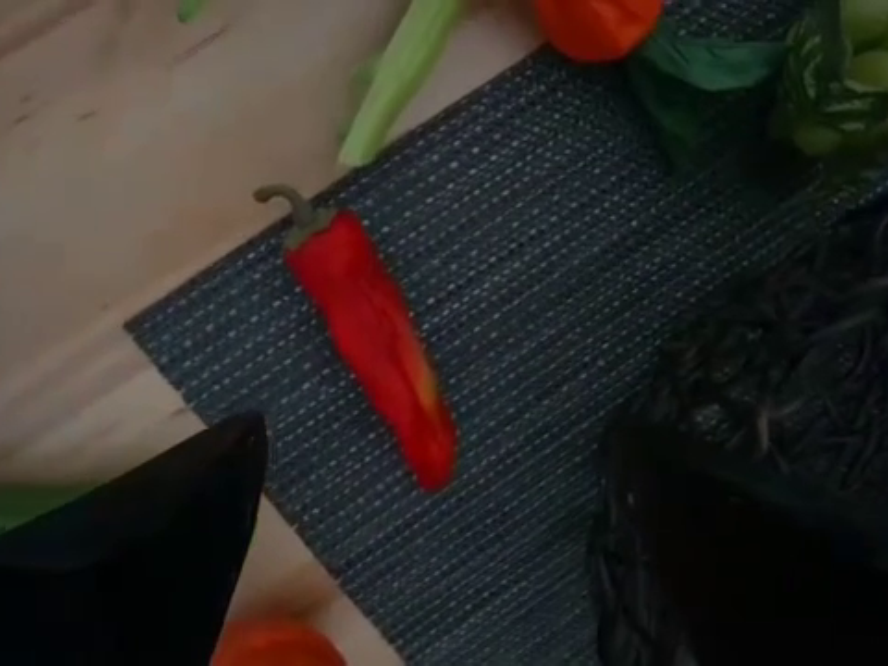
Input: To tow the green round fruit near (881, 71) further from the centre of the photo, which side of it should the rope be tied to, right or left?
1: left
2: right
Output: 2: right
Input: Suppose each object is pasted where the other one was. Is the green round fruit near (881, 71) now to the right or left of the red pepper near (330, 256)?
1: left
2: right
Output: 1: left
